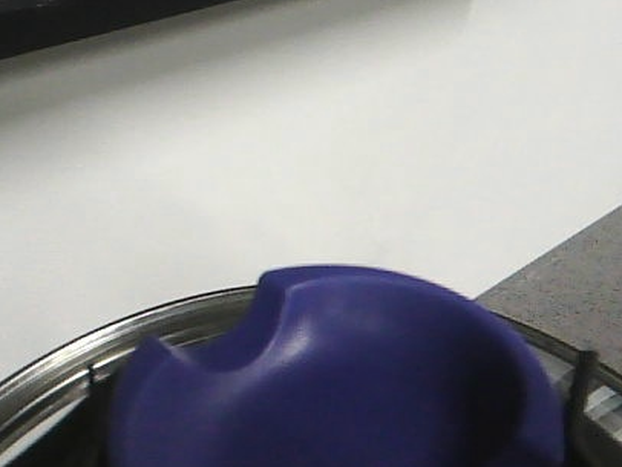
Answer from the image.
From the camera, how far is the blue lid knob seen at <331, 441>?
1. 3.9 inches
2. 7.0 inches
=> 1
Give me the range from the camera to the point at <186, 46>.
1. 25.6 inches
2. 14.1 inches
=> 2
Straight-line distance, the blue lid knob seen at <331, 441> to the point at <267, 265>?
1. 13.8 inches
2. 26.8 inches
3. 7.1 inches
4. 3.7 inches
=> 1
